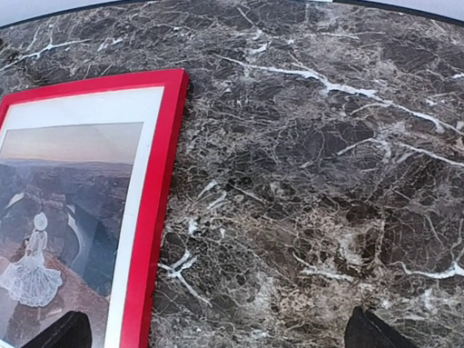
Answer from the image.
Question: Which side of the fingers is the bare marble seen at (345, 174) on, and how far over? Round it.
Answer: 12 centimetres to the right.

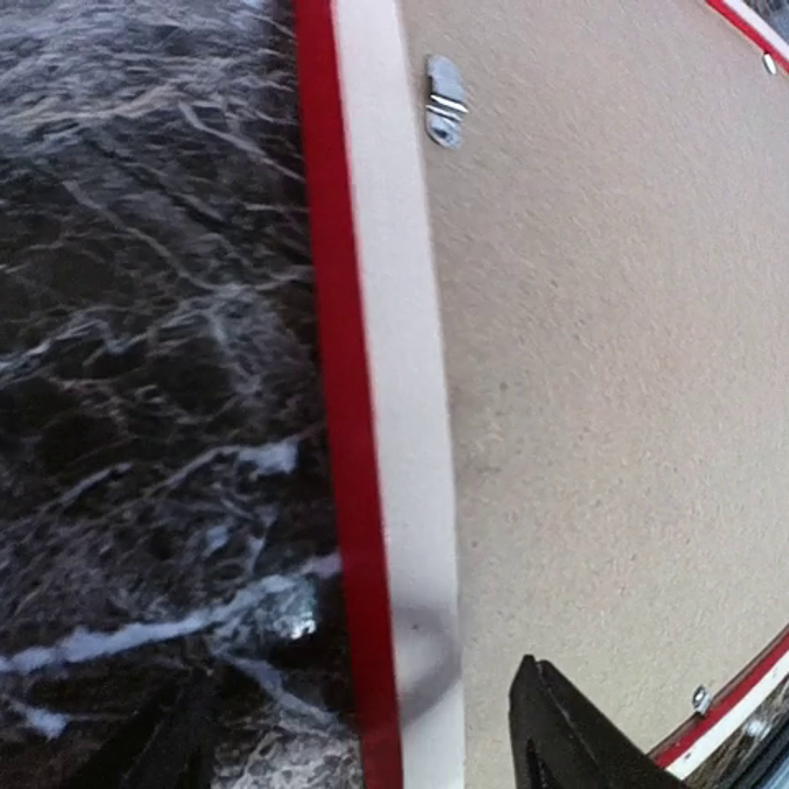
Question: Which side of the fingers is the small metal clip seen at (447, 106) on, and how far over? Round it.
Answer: 2 centimetres to the right.

